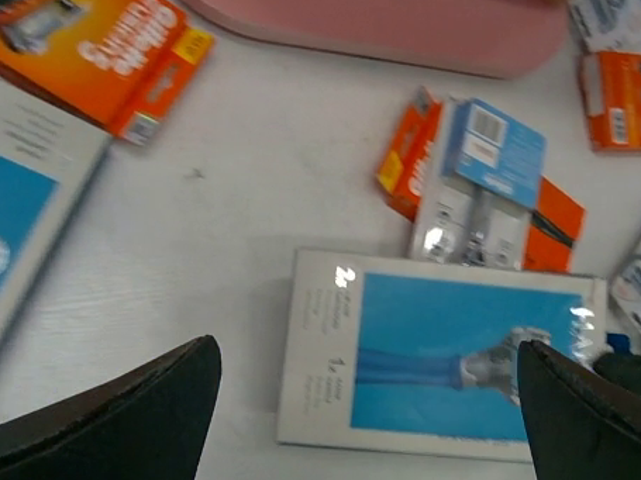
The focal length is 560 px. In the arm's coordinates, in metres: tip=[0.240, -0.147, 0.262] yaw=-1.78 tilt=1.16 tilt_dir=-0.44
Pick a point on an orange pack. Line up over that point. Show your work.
Orange pack: at (48, 13)
Going straight down, the gripper lands at: (211, 379)
Offset right in the image: about -0.118 m
Offset up in the image: about 0.212 m
Image right, in the arm's axes = (cos(yaw), sin(yaw)) = (cos(-1.78), sin(-1.78)) = (-0.208, -0.978)
Image up, in the arm's axes = (-sin(yaw), cos(yaw)) = (0.978, -0.208)
Move = offset right * image right + offset up * image up = -0.118 * (-0.208, -0.978) + 0.212 * (0.978, -0.208) = (0.232, 0.071) m
Target = tip + move = (0.240, -0.147) + (0.232, 0.071) = (0.472, -0.076) m
Distance to move = sqrt(0.232^2 + 0.071^2) = 0.243 m
Lined up to begin with (within 0.02 m)? 0.243 >= 0.02, so no
